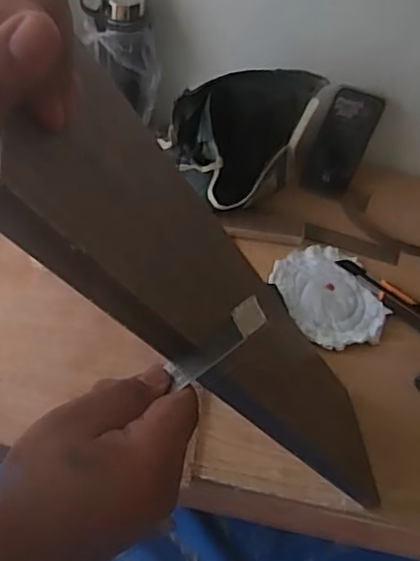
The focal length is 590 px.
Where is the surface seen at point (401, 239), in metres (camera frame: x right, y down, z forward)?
(0.296, -0.062, 0.999)

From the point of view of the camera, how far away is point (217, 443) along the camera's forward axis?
2.486 ft

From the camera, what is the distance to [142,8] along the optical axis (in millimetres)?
842

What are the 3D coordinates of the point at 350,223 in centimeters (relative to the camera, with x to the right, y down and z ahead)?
(21.9, -9.1, 100.7)

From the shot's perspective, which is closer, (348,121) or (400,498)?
(400,498)

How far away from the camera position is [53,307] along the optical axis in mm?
833

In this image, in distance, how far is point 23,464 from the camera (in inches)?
10.35

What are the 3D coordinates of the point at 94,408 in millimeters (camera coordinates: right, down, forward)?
(-56, 61, 277)

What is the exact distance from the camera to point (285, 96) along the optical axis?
86.5cm

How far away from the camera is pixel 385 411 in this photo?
823 mm

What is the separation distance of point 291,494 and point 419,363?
0.268 metres

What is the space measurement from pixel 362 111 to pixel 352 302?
304 mm

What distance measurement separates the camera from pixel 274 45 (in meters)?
0.915

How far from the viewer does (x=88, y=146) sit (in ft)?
0.925

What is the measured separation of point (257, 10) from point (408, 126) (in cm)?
30.5

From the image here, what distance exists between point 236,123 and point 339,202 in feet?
0.822

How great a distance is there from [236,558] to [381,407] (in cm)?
61.3

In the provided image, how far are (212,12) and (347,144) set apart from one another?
298 millimetres

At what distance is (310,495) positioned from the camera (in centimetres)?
74.7
